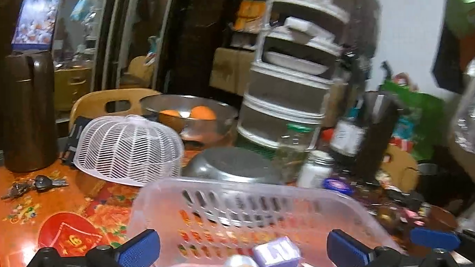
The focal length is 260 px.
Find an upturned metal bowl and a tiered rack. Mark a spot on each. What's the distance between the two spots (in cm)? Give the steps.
Upturned metal bowl: pixel (232, 166), depth ≈ 51.6 cm
Tiered rack: pixel (295, 65), depth ≈ 61.2 cm
Difference across the image ≈ 30.3 cm
Depth difference = 61.2 - 51.6 = 9.6 cm
Total distance = √(difference across the image² + depth difference²) = √(30.3² + 9.6²) = 31.8 cm
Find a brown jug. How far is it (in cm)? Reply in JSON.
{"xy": [29, 110], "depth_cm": 38.5}
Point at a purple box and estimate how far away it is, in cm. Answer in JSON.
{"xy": [276, 256], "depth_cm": 31.2}
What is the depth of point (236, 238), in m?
0.343
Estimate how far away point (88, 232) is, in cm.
34.8
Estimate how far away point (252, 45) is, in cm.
126.9
